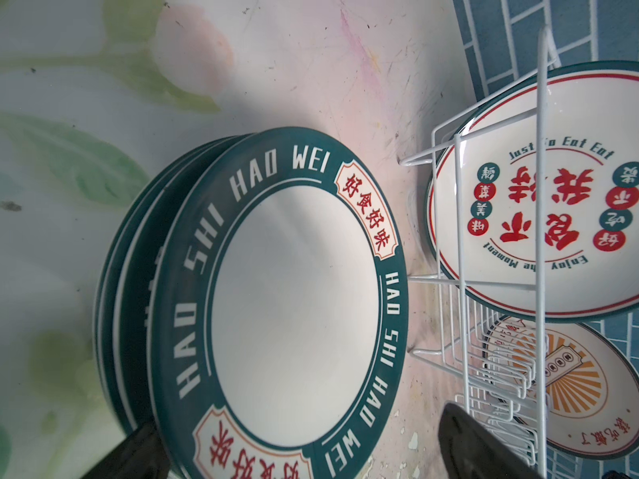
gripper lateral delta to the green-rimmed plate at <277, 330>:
left by 1.4 centimetres
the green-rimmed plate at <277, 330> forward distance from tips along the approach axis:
5.1 centimetres
